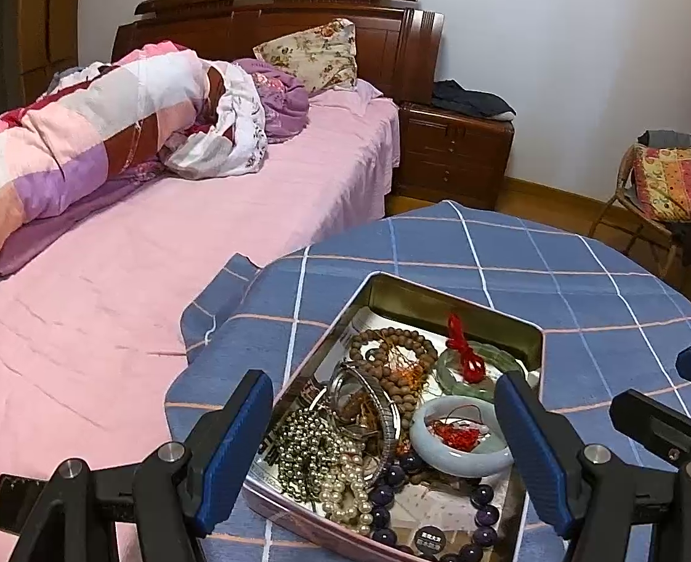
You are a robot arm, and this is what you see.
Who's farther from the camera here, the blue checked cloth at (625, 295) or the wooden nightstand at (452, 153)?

wooden nightstand

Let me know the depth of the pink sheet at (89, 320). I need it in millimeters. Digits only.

482

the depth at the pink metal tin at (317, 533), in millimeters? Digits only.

158

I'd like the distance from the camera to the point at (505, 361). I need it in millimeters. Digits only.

275

